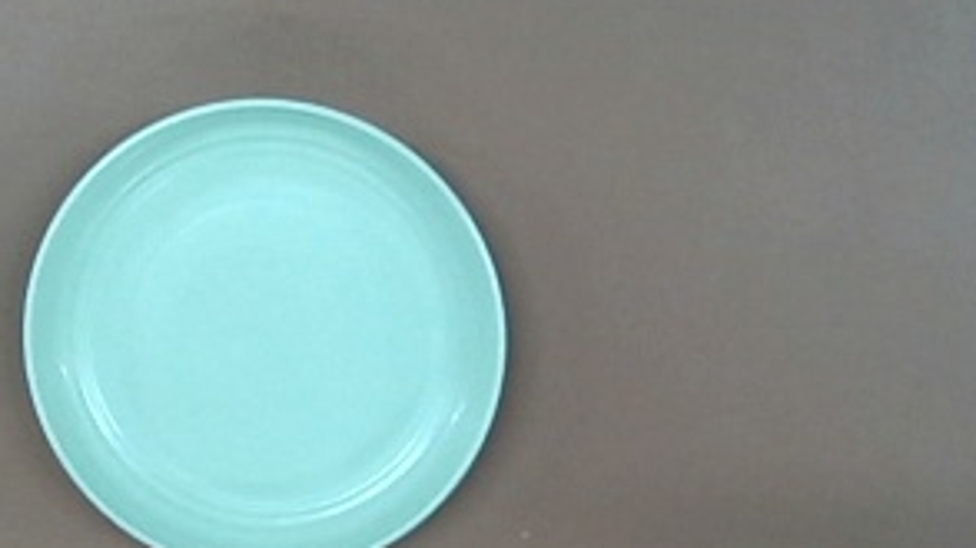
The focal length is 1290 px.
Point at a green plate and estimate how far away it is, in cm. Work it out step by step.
Location: (263, 340)
Opposite edges: (24, 338), (509, 338)
Size in the image = 509 - 24 = 485 px
Real size ≈ 20.1 cm
Depth = focal length * real size / size in the image = 1290 * 20.1 / 485 = 53.5 cm
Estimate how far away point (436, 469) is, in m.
0.550
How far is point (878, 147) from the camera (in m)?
0.539
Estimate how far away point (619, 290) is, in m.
0.552
